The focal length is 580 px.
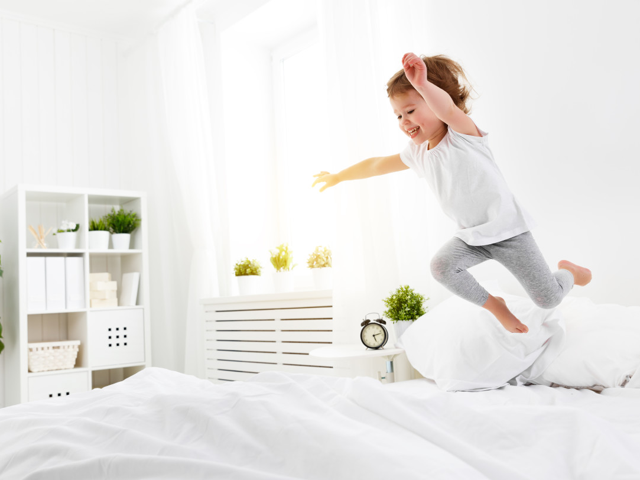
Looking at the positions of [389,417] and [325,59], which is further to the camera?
[325,59]

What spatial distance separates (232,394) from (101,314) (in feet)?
8.22

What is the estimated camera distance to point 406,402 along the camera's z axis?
1.06 metres

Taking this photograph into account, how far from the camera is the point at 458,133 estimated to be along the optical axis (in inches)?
64.8

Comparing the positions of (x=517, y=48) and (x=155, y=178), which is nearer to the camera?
(x=517, y=48)

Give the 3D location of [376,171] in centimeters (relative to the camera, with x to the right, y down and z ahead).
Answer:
(19, -23, 191)

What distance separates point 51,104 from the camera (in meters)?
3.77

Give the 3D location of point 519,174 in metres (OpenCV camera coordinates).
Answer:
(0.76, -0.25, 2.19)

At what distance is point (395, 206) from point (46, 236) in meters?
2.38

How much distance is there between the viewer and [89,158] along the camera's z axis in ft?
12.8

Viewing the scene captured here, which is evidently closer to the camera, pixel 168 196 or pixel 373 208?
pixel 373 208

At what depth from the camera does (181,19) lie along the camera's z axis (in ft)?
11.6

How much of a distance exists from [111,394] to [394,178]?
146 centimetres

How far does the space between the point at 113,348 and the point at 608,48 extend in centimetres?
293

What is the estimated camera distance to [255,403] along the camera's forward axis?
1075mm

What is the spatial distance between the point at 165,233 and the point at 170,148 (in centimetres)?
55

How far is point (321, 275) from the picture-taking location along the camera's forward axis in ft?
9.48

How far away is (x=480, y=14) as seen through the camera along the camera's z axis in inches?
91.5

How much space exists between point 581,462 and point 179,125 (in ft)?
10.3

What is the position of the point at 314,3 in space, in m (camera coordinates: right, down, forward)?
(-0.03, -1.37, 3.34)

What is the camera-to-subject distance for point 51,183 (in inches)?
146

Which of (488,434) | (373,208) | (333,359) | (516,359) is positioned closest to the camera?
(488,434)

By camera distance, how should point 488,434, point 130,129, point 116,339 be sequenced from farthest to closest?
point 130,129
point 116,339
point 488,434
